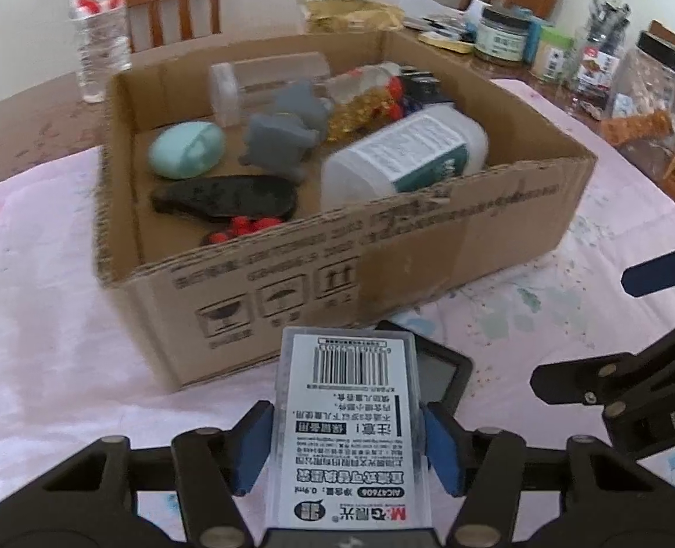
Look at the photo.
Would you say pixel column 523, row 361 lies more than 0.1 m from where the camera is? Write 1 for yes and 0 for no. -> 1
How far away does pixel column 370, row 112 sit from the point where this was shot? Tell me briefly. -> 0.304 m.
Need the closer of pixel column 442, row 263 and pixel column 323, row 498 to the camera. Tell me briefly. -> The nearer one is pixel column 323, row 498.
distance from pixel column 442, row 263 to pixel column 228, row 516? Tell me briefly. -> It's about 0.163 m.
